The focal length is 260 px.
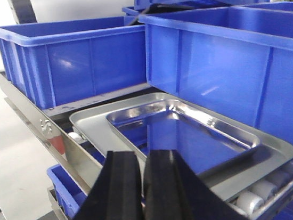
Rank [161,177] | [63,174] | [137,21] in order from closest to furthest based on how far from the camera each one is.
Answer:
[161,177] → [137,21] → [63,174]

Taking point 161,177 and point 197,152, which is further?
point 197,152

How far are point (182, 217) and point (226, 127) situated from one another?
16.69 inches

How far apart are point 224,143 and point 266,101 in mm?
96

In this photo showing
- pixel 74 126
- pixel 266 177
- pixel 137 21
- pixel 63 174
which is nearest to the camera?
pixel 266 177

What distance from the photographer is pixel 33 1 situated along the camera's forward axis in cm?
90.8

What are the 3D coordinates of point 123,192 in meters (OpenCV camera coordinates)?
(-0.007, 0.027, 0.087)

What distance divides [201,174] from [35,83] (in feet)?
1.397

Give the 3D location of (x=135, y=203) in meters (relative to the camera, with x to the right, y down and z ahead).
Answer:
(-0.003, 0.028, 0.081)

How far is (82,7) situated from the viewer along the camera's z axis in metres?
0.949

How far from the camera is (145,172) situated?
3.98 inches

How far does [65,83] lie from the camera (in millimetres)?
609

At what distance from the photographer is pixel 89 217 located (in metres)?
0.073

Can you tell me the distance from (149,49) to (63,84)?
0.218 metres

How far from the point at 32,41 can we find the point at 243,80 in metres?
0.401

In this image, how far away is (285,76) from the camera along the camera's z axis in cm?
40.5

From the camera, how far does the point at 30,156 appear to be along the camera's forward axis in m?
1.184

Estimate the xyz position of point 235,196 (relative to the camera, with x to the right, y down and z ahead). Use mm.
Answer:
(108, 106, 334)

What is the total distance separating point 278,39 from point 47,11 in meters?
0.794

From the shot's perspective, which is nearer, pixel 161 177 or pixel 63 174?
pixel 161 177

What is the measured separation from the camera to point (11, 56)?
0.669 m

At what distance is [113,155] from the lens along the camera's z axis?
0.111 meters

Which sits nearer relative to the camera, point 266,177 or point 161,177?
point 161,177
